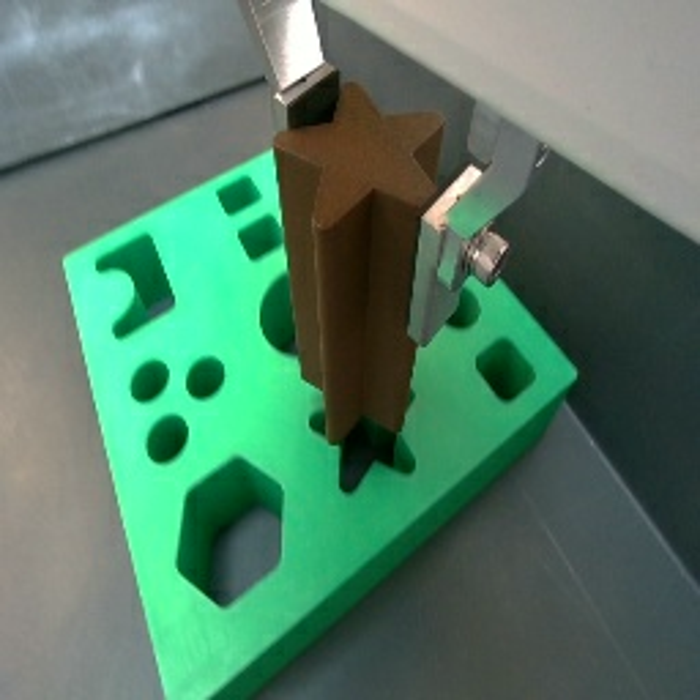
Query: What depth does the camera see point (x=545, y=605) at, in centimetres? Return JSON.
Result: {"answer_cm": 22.3}
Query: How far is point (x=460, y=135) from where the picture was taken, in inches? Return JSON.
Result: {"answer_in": 12.6}
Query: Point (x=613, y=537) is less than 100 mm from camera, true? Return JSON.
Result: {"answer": false}
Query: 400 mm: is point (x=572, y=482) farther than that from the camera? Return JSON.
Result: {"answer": false}
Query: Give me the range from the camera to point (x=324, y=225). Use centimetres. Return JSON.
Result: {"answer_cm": 11.1}
